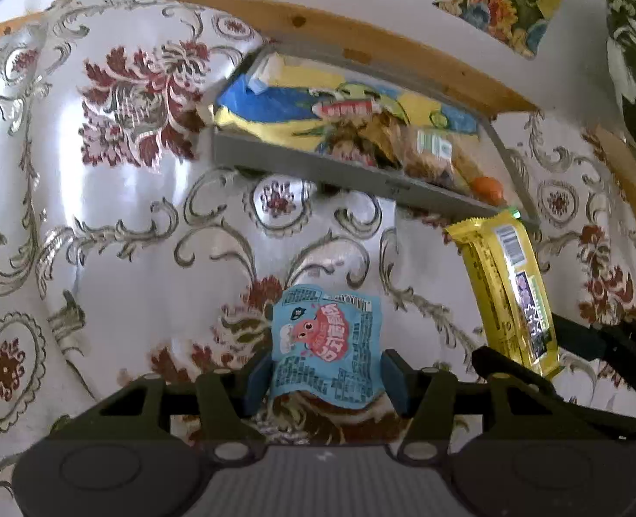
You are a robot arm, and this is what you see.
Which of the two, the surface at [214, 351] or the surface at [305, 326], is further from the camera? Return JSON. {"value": "surface at [214, 351]"}
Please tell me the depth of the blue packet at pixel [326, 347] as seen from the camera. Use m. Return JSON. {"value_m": 0.136}
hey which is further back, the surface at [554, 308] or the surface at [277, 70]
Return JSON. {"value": "surface at [277, 70]"}
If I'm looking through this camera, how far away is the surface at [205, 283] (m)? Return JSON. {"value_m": 0.222}
